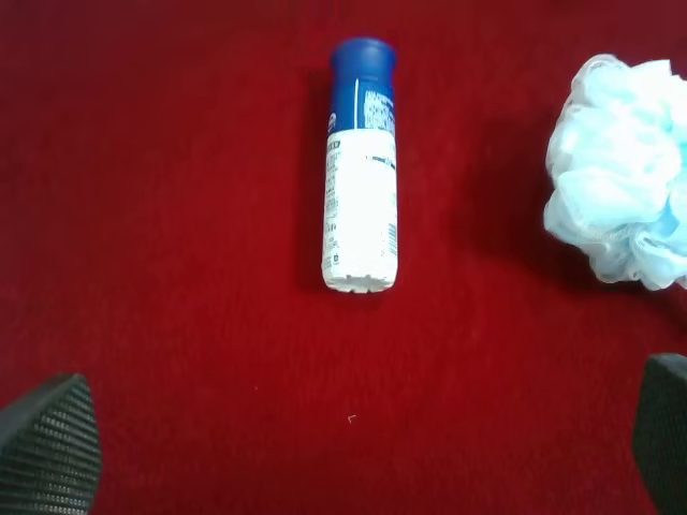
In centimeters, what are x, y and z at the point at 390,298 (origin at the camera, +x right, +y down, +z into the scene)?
(3.0, 2.7, 44.9)

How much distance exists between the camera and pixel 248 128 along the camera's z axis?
48.8 cm

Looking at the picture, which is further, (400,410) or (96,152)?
(96,152)

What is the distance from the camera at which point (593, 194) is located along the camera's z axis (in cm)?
37.8

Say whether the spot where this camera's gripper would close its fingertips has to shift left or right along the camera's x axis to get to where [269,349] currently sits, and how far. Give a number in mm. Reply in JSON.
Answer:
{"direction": "left", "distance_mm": 55}

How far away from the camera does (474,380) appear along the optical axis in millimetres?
433

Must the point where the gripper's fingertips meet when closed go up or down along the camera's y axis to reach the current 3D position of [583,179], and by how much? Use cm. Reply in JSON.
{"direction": "up", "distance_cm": 7.4}

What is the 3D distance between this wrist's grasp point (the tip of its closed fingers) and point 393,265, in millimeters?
302

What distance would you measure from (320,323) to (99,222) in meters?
0.17

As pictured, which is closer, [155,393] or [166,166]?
[155,393]

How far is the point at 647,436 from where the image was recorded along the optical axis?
0.12 m

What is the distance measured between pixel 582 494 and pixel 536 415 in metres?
0.05

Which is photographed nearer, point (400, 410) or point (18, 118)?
point (400, 410)

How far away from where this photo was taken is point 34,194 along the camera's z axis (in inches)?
18.57

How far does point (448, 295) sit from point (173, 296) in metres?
0.19

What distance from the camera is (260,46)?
509 mm

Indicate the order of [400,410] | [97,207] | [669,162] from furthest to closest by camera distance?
[97,207] > [400,410] > [669,162]

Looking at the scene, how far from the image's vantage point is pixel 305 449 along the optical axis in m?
0.42

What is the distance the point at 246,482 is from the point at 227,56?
0.31 m

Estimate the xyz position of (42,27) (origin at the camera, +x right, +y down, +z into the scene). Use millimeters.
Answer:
(-236, -180, 512)

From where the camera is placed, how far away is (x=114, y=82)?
1.636 feet

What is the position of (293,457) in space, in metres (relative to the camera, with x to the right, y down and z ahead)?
(-0.034, 0.126, 0.418)

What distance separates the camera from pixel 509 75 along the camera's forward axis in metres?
0.50

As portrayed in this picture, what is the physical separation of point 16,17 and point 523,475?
19.75 inches

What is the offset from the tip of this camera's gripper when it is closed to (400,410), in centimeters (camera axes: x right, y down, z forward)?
(3.1, 7.1, 30.7)

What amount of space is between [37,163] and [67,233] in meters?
0.06

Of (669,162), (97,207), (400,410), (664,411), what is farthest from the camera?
(97,207)
